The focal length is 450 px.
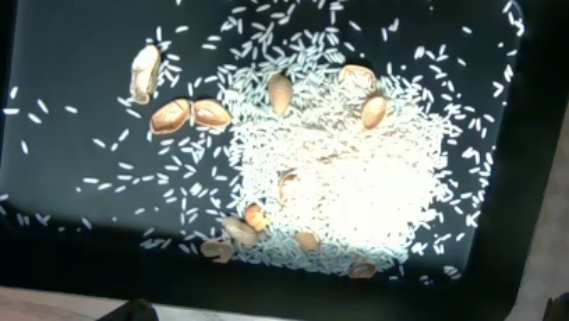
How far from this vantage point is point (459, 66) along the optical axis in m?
0.232

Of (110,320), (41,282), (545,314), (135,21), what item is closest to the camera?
(110,320)

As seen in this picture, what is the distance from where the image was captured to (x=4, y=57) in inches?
8.97

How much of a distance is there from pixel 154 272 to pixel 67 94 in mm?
95

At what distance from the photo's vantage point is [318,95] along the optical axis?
233 mm

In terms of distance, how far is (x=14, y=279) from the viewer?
0.208m

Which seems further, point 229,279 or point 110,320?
point 229,279

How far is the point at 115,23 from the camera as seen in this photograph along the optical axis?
227 mm

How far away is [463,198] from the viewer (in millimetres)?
244

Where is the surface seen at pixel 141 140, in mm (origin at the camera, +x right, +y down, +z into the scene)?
(-69, -10, 236)

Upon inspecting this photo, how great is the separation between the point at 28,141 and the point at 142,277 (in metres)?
0.086

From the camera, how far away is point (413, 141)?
0.779 ft

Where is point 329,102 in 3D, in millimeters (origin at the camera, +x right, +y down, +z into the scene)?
(24, -30, 233)

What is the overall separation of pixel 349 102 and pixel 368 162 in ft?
0.110

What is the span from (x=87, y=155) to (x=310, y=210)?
0.372ft

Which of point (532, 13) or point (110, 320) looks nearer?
point (110, 320)

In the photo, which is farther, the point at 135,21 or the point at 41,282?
the point at 135,21

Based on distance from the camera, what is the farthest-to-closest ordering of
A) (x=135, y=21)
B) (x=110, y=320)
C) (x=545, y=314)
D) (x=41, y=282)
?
(x=545, y=314) > (x=135, y=21) > (x=41, y=282) > (x=110, y=320)

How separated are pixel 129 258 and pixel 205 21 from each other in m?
0.124

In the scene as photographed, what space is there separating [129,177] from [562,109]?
216 millimetres

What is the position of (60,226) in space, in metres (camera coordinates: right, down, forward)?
(-0.110, 0.033, 0.242)

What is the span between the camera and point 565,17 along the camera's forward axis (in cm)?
20.3

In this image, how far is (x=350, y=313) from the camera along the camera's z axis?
221 millimetres
